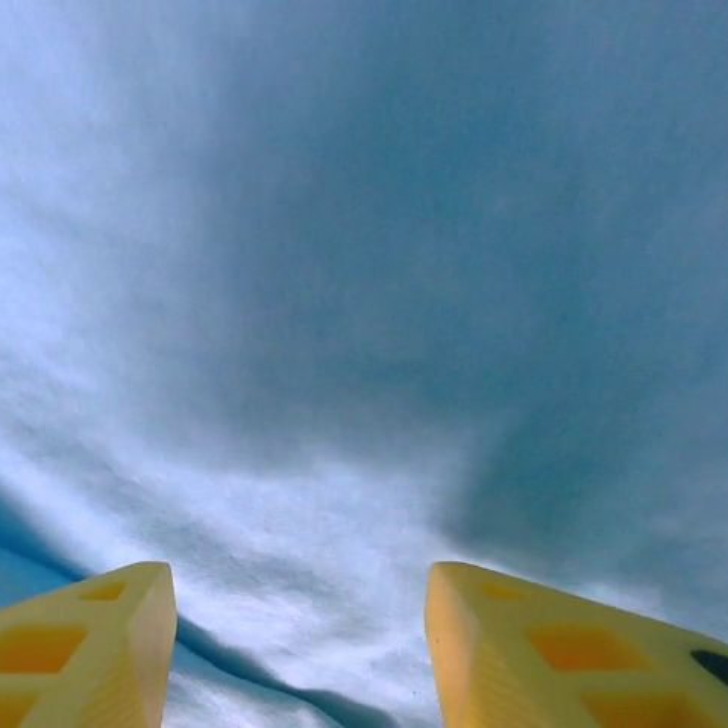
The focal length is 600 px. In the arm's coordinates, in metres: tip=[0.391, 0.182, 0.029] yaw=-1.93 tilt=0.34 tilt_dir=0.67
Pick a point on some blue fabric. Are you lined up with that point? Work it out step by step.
Blue fabric: pixel (299, 302)
Spot straight below the gripper: (327, 530)
Gap right in the picture ≈ -0.004 m
Gap up in the picture ≈ 0.042 m
Picture right, in the arm's axes = (cos(yaw), sin(yaw)) = (cos(-1.93), sin(-1.93)) = (-0.352, -0.936)
Picture up, in the arm's axes = (-sin(yaw), cos(yaw)) = (0.936, -0.352)
Move = gap right × picture right + gap up × picture up = -0.004 × (-0.352, -0.936) + 0.042 × (0.936, -0.352) = (0.041, -0.011) m
Goal = tip + move = (0.391, 0.182) + (0.041, -0.011) = (0.432, 0.171) m
Length of the move = √(0.041² + (-0.011)²) = 0.042 m
Lined up (within 0.02 m)? 0.042 ≥ 0.02, so no
